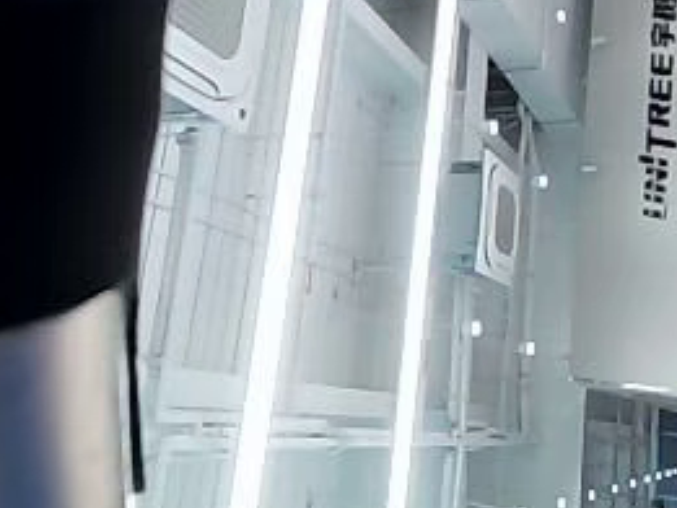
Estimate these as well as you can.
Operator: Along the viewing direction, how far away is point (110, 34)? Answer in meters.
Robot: 0.059 meters
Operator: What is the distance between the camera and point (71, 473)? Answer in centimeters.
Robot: 7.0 centimeters
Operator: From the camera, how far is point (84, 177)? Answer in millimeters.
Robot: 62 millimeters
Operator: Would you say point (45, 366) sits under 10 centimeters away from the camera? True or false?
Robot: true
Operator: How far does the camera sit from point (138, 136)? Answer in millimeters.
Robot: 66 millimeters
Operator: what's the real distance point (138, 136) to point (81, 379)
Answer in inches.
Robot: 0.9 inches
